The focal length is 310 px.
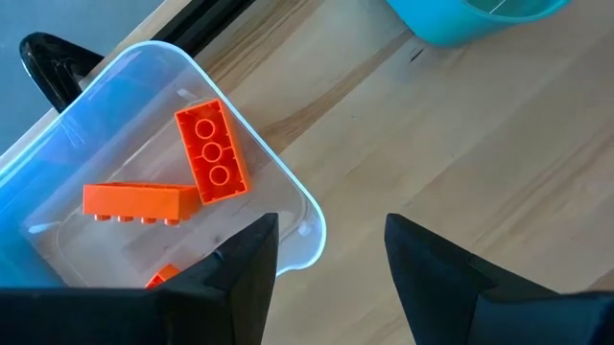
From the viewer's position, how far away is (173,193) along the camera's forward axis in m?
0.194

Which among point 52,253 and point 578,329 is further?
point 52,253

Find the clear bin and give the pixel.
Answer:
(287, 192)

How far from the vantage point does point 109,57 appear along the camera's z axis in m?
0.232

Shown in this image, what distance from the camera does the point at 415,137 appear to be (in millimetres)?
223

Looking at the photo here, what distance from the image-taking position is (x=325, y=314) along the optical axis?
0.759ft

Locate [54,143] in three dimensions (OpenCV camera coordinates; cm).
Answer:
(-15.4, -2.0, 18.6)

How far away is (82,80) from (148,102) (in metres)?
0.051

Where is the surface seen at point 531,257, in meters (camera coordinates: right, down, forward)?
(0.161, 0.059, 0.223)

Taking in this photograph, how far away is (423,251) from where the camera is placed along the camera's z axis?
78 mm

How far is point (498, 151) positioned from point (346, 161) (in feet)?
0.355

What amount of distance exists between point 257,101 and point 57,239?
188mm

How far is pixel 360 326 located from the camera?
22.9 centimetres

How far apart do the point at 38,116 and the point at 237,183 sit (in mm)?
175

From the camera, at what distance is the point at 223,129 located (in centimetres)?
20.6

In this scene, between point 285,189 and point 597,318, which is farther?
point 285,189

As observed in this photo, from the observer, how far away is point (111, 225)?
9.24 inches

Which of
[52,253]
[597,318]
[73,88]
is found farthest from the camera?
[52,253]
